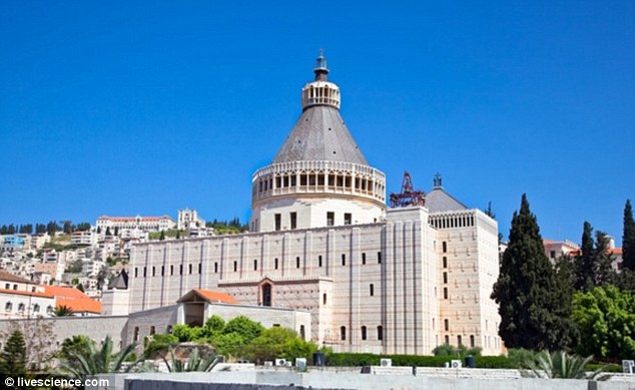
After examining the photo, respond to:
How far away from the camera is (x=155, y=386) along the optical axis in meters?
15.4

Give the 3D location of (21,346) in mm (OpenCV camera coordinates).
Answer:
(-14134, 7222, 34875)

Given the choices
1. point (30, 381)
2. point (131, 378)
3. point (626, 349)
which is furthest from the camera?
point (626, 349)

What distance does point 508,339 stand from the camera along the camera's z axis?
48719 mm

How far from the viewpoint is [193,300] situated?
180ft

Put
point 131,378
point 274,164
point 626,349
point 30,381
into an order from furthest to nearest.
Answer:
point 274,164 > point 626,349 > point 30,381 > point 131,378

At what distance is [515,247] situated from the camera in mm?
49562

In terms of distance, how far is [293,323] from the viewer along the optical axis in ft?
178

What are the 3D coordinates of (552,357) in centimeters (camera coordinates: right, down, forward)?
(954, 659, 2966)

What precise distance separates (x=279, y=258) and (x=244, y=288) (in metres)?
3.88

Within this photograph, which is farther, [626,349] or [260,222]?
[260,222]

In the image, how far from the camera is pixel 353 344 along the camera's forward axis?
2249 inches

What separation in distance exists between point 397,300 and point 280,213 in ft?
46.9

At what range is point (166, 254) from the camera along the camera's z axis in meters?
68.5

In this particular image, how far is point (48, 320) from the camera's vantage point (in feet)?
204

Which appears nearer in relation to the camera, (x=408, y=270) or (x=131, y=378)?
(x=131, y=378)

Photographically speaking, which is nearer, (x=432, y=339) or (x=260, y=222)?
(x=432, y=339)

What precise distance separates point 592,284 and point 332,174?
2397 cm

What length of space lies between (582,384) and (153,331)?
3969 cm

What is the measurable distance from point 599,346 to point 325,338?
2020cm

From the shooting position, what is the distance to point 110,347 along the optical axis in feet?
83.0

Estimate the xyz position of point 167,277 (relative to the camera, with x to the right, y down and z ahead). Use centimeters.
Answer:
(-1389, 762, 6775)

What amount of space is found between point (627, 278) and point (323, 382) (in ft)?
146
